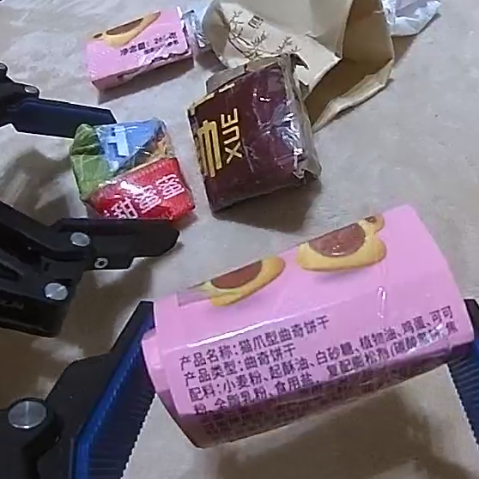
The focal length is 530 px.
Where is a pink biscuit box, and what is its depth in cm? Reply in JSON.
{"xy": [335, 318], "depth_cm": 9.9}
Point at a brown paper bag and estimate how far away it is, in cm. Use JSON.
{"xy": [330, 24], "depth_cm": 23.6}
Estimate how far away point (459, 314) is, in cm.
10.0
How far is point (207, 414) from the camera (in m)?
0.090
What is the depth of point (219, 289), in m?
0.104
